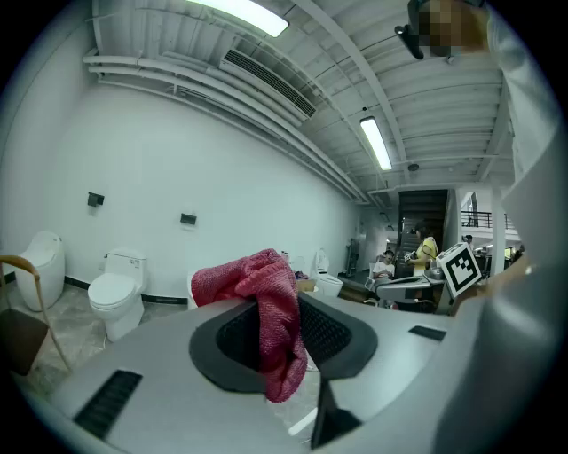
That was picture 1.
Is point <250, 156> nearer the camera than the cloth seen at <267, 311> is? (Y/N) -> N
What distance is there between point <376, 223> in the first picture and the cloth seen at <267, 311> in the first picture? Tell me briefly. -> Best guess: 528 cm.
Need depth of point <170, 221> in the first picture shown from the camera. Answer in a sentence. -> I'd say 123 cm.
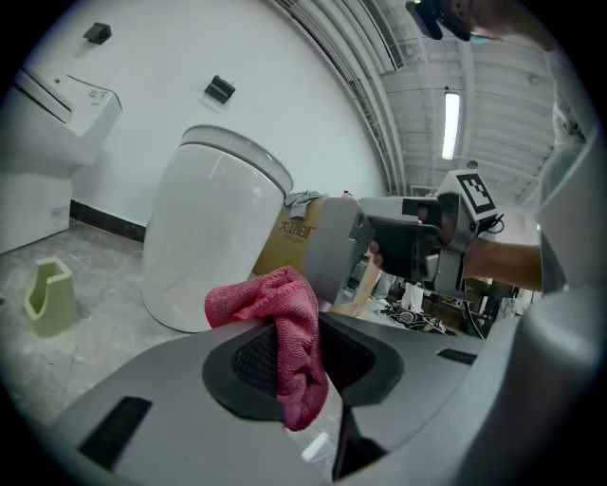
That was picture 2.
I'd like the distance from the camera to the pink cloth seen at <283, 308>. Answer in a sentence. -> The depth is 8 cm.
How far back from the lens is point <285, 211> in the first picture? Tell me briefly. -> Roughly 221 cm.
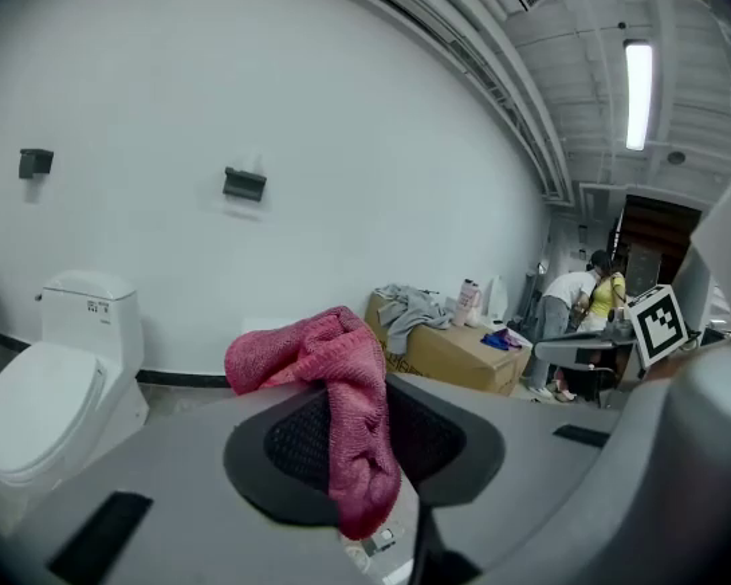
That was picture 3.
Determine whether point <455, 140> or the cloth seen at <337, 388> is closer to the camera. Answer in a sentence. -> Pretty sure it's the cloth seen at <337, 388>.
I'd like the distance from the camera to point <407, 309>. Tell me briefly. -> 101 cm from the camera.
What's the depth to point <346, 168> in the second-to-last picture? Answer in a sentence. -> I'd say 177 cm.
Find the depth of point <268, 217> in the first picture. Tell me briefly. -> About 202 cm from the camera.
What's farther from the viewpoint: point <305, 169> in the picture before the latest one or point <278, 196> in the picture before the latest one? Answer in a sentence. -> That would be point <305, 169> in the picture before the latest one.
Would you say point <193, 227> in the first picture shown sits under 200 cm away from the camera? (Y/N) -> Y
